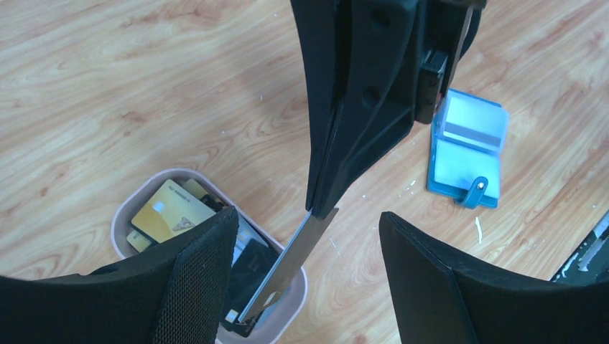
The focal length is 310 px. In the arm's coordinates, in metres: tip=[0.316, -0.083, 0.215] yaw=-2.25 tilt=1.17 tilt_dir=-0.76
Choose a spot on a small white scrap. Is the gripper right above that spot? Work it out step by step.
Small white scrap: at (478, 226)
Spot straight below the gripper: (279, 240)
Gap right in the picture ≈ 0.263 m
Gap up in the picture ≈ 0.030 m
Picture right, in the arm's axes = (cos(yaw), sin(yaw)) = (cos(-2.25), sin(-2.25)) = (-0.628, -0.778)
Picture up, in the arm's axes = (-sin(yaw), cos(yaw)) = (0.778, -0.628)
Move = gap right × picture right + gap up × picture up = 0.263 × (-0.628, -0.778) + 0.030 × (0.778, -0.628) = (-0.142, -0.223) m
New position = tip + move = (0.316, -0.083) + (-0.142, -0.223) = (0.174, -0.306) m
Distance to move = √((-0.142)² + (-0.223)²) = 0.264 m
Lined up (within 0.02 m)? 0.264 ≥ 0.02, so no
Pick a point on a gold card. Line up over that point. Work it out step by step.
Gold card: at (171, 211)
Spot straight below the gripper: (279, 240)
Gap right in the picture ≈ -0.106 m
Gap up in the picture ≈ 0.025 m
Picture right, in the arm's axes = (cos(yaw), sin(yaw)) = (cos(-2.25), sin(-2.25)) = (-0.628, -0.778)
Picture up, in the arm's axes = (-sin(yaw), cos(yaw)) = (0.778, -0.628)
Move = gap right × picture right + gap up × picture up = -0.106 × (-0.628, -0.778) + 0.025 × (0.778, -0.628) = (0.086, 0.067) m
New position = tip + move = (0.316, -0.083) + (0.086, 0.067) = (0.402, -0.016) m
Distance to move = √(0.086² + 0.067²) = 0.109 m
Lined up to begin with (within 0.02 m)? 0.109 ≥ 0.02, so no
